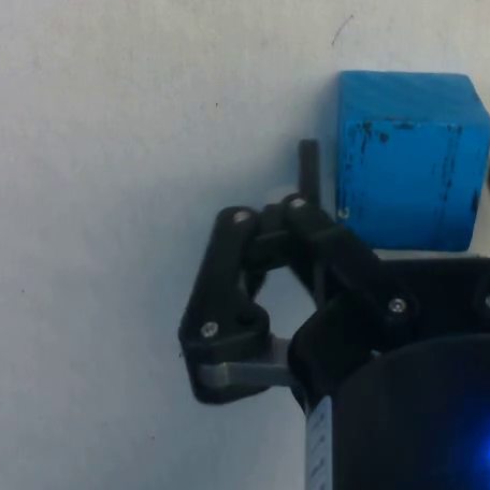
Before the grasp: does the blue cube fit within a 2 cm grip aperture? no
